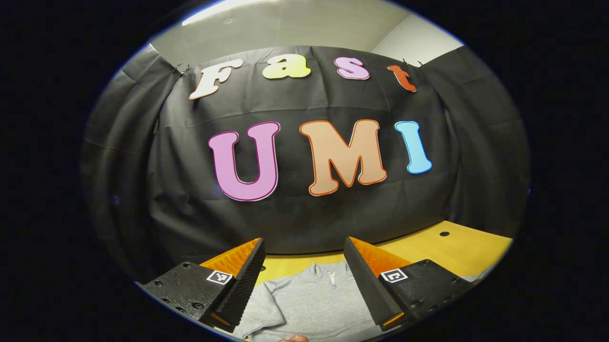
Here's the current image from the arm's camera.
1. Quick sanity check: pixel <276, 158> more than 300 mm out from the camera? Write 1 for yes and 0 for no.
1
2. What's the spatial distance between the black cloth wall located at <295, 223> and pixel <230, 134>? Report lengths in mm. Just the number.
473
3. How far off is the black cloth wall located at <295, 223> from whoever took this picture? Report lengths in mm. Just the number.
553
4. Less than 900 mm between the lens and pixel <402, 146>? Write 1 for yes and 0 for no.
1
